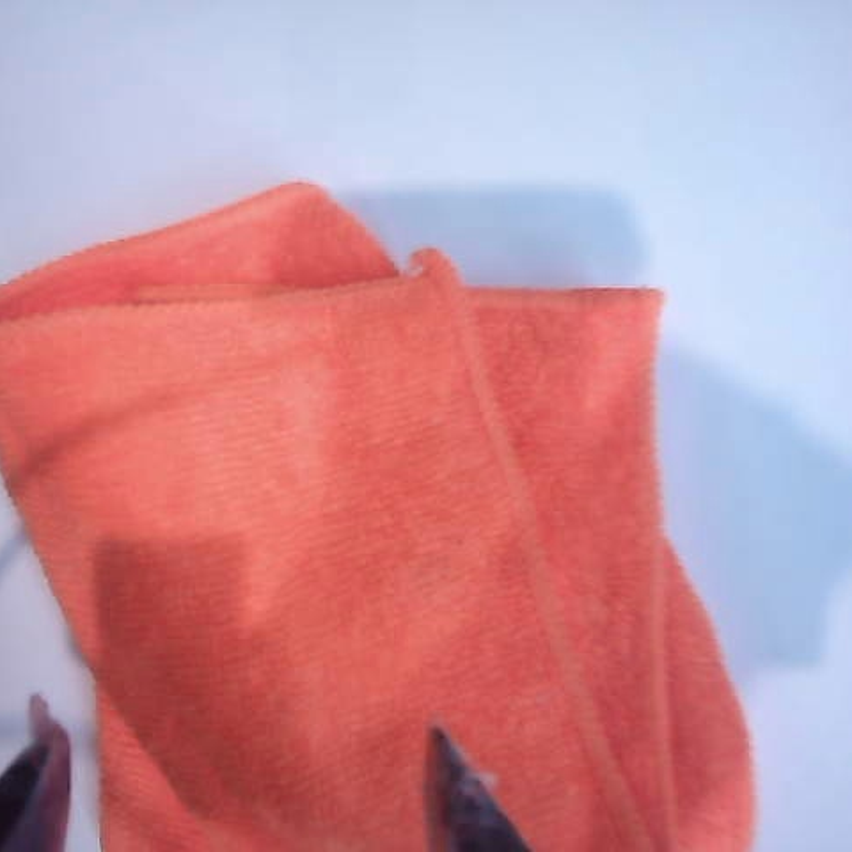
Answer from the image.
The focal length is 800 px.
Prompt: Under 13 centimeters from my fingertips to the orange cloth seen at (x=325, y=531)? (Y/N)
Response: Y

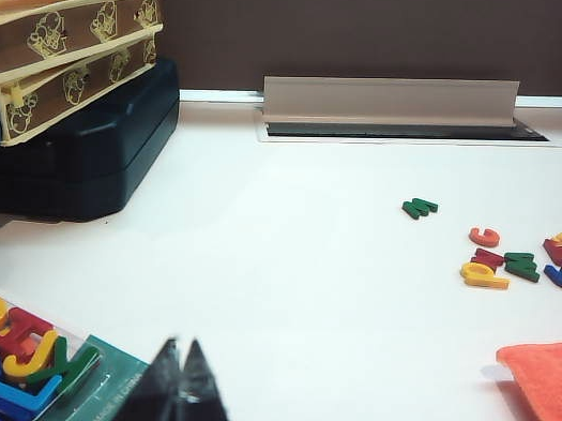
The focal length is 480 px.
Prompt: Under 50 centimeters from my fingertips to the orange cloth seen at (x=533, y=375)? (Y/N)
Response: Y

